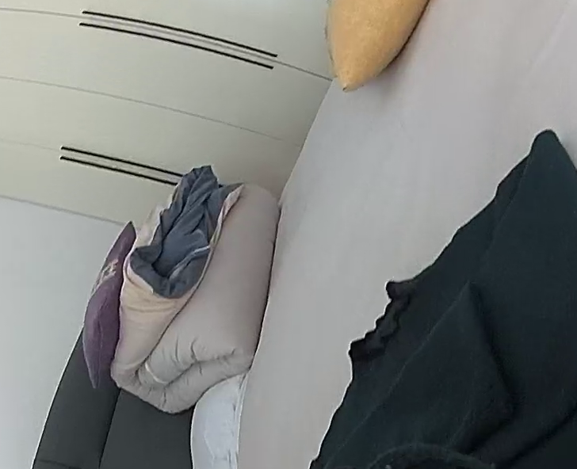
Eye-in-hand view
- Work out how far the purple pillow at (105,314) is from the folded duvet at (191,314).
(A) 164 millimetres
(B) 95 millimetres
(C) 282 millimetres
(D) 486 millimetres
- C
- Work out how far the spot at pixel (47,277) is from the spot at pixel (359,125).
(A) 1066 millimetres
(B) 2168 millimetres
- B
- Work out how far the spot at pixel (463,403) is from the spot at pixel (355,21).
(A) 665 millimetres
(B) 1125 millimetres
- A
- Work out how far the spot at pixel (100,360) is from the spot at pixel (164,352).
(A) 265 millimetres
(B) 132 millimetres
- A
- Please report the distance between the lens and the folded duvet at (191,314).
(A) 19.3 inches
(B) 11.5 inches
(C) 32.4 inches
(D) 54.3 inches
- D
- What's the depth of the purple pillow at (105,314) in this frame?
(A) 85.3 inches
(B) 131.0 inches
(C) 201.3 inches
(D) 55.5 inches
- D
